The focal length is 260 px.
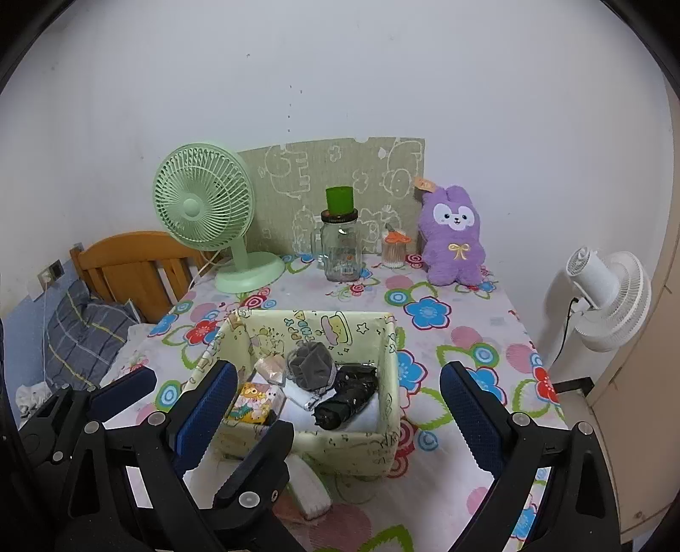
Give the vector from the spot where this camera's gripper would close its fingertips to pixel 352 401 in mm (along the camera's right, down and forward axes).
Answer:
(13, 70, 108)

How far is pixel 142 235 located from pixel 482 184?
1.00m

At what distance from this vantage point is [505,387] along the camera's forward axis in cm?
28.3

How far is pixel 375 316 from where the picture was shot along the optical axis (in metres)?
0.29

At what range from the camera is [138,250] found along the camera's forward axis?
710 millimetres

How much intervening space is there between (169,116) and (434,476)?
92.5cm

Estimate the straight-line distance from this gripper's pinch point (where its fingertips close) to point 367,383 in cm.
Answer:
15.8

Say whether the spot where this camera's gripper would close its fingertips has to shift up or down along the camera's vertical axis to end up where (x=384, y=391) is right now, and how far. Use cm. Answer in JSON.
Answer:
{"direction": "down", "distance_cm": 5.3}

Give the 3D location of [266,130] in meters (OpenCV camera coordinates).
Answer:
(-0.169, -0.377, 0.516)

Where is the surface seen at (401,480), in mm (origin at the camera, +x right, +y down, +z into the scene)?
(64, 192, 209)

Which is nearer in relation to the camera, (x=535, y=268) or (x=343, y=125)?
(x=343, y=125)

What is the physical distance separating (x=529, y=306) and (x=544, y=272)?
12.3cm

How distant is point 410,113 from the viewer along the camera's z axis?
457 mm

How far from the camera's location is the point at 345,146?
0.52 meters

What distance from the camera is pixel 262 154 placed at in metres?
0.55

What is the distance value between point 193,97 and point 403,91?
0.52 m

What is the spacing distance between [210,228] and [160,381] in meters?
0.28

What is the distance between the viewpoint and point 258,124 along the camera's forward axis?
507 millimetres

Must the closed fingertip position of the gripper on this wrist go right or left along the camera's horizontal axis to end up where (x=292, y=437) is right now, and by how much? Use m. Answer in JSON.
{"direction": "left", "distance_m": 0.023}

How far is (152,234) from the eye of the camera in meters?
0.67

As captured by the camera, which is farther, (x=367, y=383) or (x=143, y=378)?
(x=367, y=383)

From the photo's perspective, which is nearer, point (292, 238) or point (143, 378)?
point (143, 378)

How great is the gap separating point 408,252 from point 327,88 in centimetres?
44.2

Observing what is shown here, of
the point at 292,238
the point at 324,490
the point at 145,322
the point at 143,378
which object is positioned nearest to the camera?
the point at 143,378

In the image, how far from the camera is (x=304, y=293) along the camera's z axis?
1.710 ft

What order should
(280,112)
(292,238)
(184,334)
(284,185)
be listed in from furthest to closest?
(292,238) > (284,185) > (280,112) > (184,334)

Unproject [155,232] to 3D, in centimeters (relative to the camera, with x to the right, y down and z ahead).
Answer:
(-58.5, -18.8, 67.5)
